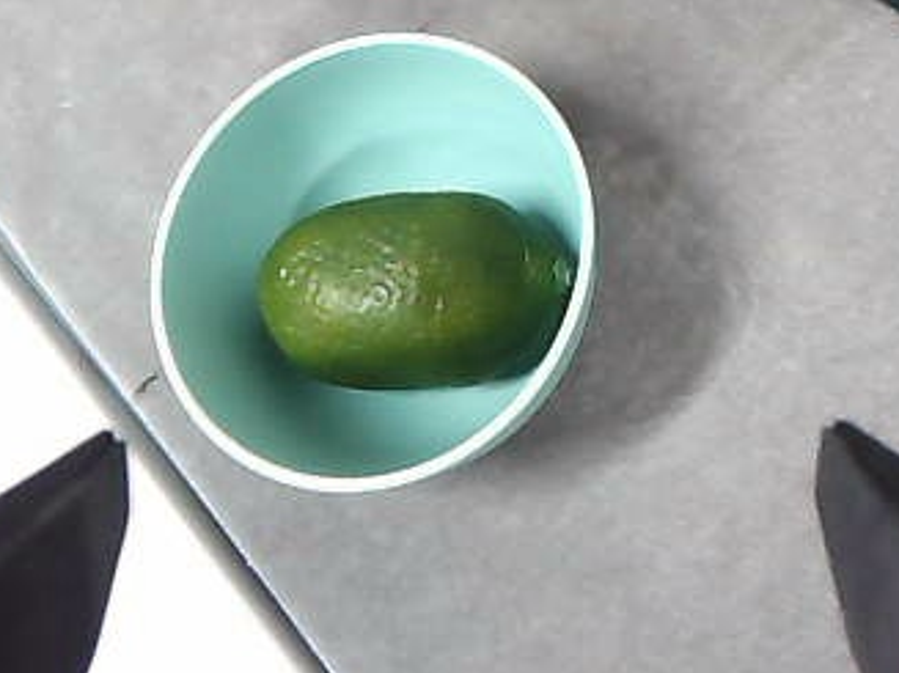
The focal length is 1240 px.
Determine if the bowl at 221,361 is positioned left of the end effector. Yes
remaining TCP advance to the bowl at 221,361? 18.3 cm
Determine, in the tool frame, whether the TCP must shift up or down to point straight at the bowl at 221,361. Down
